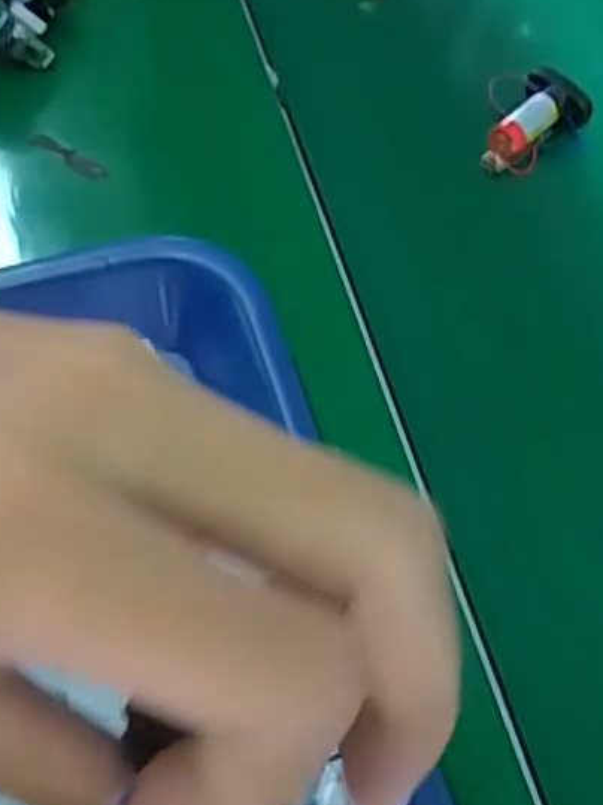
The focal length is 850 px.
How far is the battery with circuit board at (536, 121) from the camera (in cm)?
37.7
